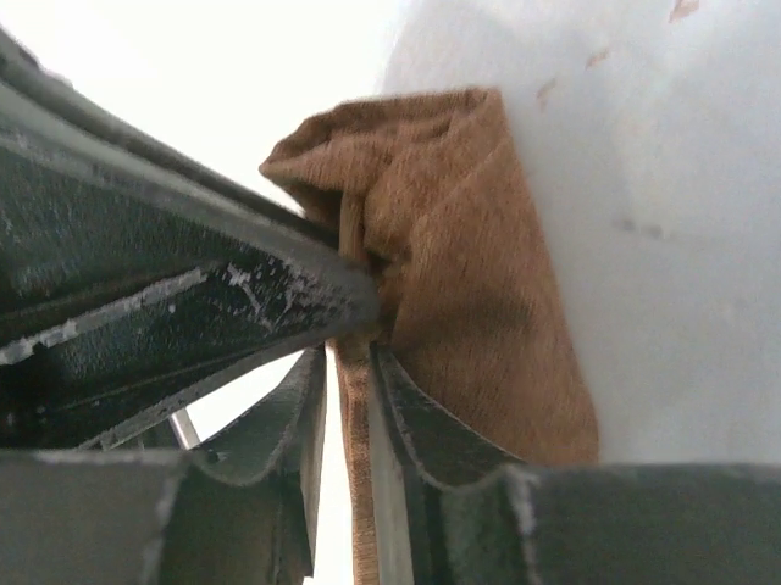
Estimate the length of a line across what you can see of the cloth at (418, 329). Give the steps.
True size ≈ 5.4 cm
Opposite edges: (335, 349), (560, 297)
Apparent size = √((560 − 335)² + (349 − 297)²) = 231 px
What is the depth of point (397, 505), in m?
0.064
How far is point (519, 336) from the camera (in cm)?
11.4
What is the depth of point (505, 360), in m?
0.116
